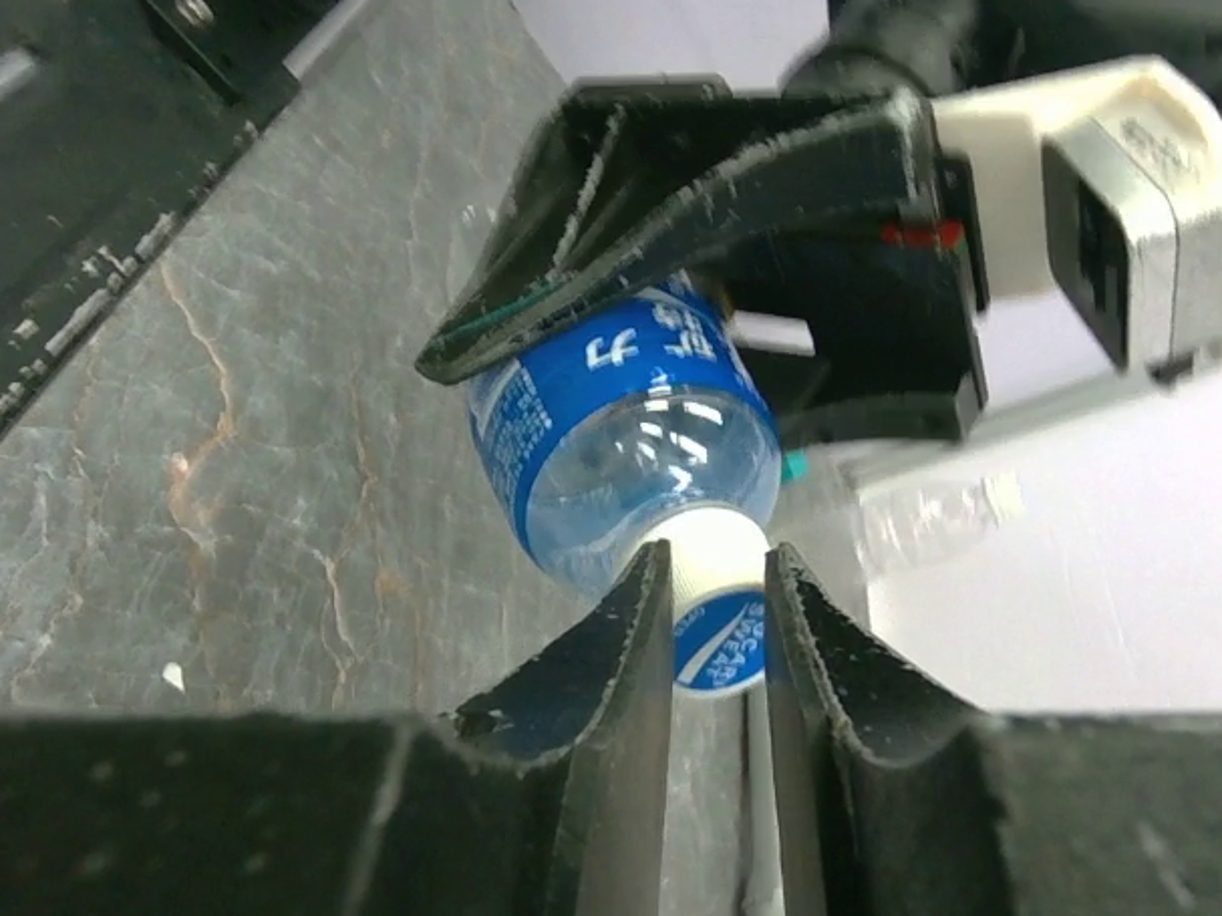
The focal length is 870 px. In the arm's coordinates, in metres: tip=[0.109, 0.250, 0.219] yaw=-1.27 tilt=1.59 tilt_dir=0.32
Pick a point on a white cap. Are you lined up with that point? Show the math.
White cap: at (717, 540)
Going straight down, the gripper lands at: (719, 555)
Offset right in the picture ≈ 0.000 m
Offset up in the picture ≈ 0.003 m
Picture right, in the arm's axes = (cos(yaw), sin(yaw)) = (cos(-1.27), sin(-1.27)) = (0.296, -0.955)
Picture up, in the arm's axes = (-sin(yaw), cos(yaw)) = (0.955, 0.296)
Move = offset right * picture right + offset up * picture up = 0.000 * (0.296, -0.955) + 0.003 * (0.955, 0.296) = (0.003, 0.001) m
New position = tip + move = (0.109, 0.250) + (0.003, 0.001) = (0.112, 0.251) m
Length of the move = sqrt(0.003^2 + 0.001^2) = 0.003 m
Lined up (within 0.02 m)? 0.003 < 0.02, so yes
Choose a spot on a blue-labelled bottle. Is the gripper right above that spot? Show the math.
Blue-labelled bottle: at (623, 423)
Going straight down, the gripper lands at: (719, 555)
Offset right in the picture ≈ -0.006 m
Offset up in the picture ≈ 0.035 m
Picture right, in the arm's axes = (cos(yaw), sin(yaw)) = (cos(-1.27), sin(-1.27)) = (0.296, -0.955)
Picture up, in the arm's axes = (-sin(yaw), cos(yaw)) = (0.955, 0.296)
Move = offset right * picture right + offset up * picture up = -0.006 * (0.296, -0.955) + 0.035 * (0.955, 0.296) = (0.032, 0.016) m
New position = tip + move = (0.109, 0.250) + (0.032, 0.016) = (0.141, 0.266) m
Length of the move = sqrt(0.032^2 + 0.016^2) = 0.036 m
Lined up (within 0.02 m)? 0.036 >= 0.02, so no
